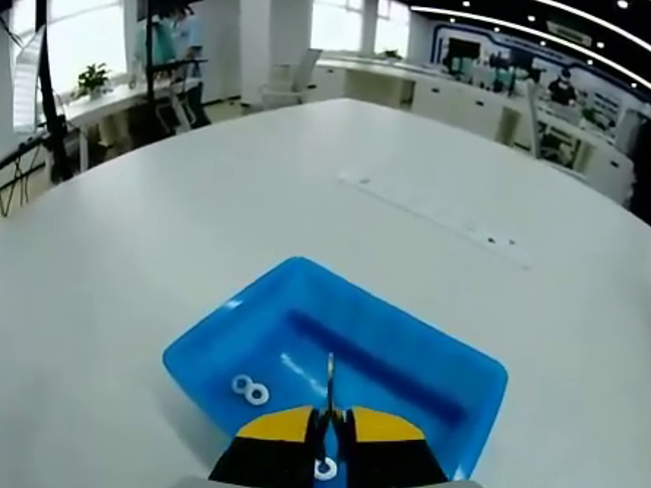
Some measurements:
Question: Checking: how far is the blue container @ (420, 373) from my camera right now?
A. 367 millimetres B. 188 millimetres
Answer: B

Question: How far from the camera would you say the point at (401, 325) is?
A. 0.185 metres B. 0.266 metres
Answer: A

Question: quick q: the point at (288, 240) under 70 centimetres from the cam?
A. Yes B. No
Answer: A

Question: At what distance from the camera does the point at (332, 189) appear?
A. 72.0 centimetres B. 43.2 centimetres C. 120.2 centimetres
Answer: B

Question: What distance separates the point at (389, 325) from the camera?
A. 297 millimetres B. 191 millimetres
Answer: B

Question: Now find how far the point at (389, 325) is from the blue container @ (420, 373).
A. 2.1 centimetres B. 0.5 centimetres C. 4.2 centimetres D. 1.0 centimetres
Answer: C

